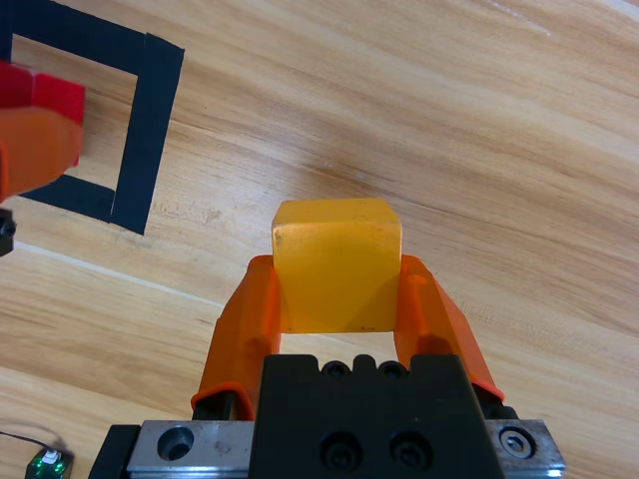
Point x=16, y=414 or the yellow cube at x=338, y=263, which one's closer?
The yellow cube at x=338, y=263 sits closer.

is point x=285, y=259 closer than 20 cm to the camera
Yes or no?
Yes.

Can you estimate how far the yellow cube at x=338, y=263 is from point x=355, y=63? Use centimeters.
Approximately 11.9 cm.

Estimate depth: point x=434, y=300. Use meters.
Roughly 0.111 m from the viewpoint.

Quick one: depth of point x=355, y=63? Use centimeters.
Point x=355, y=63 sits about 19.4 cm away.

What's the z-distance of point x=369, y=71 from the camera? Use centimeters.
It's 19.5 cm away.

